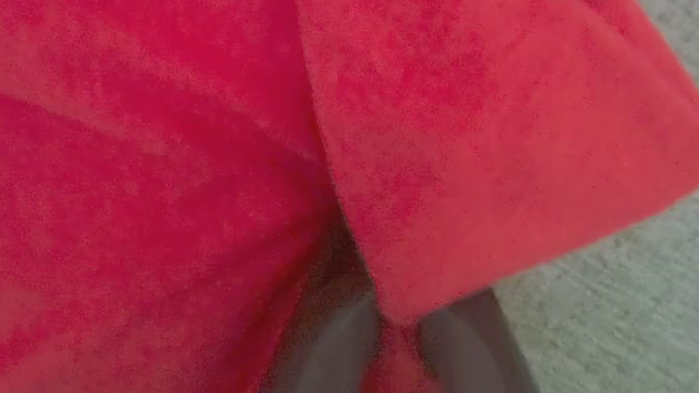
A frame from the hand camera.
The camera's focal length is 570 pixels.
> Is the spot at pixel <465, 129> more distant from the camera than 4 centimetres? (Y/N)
Y.
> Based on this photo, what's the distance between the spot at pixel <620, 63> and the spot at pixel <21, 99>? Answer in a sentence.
Taking depth into account, the spot at pixel <620, 63> and the spot at pixel <21, 99> are 9.3 centimetres apart.
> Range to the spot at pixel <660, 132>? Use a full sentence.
The distance between the camera and the spot at pixel <660, 132> comes out to 8.2 centimetres.
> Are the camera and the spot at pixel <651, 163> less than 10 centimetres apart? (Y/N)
Y.
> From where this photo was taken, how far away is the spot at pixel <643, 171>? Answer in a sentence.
The distance from the camera to the spot at pixel <643, 171> is 8.4 centimetres.
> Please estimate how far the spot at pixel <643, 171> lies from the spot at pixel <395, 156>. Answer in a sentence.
The real-world distance between the spot at pixel <643, 171> and the spot at pixel <395, 156> is approximately 3.8 centimetres.
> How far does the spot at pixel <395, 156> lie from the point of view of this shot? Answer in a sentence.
The distance from the camera to the spot at pixel <395, 156> is 8.2 centimetres.
